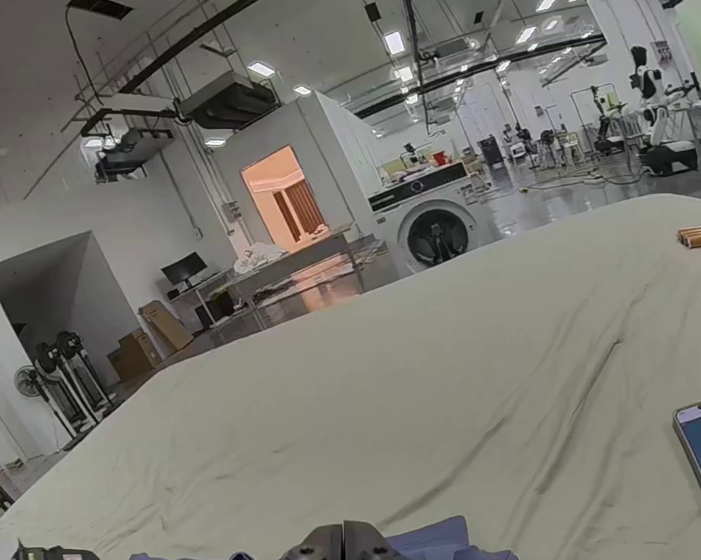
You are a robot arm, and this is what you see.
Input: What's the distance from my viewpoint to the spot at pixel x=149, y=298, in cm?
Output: Around 588.7 cm.
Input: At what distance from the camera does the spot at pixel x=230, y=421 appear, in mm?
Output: Around 720 mm.
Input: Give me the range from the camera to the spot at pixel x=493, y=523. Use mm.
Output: Around 272 mm.
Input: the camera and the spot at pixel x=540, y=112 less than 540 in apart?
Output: Yes.
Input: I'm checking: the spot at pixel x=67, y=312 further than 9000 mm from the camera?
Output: No.
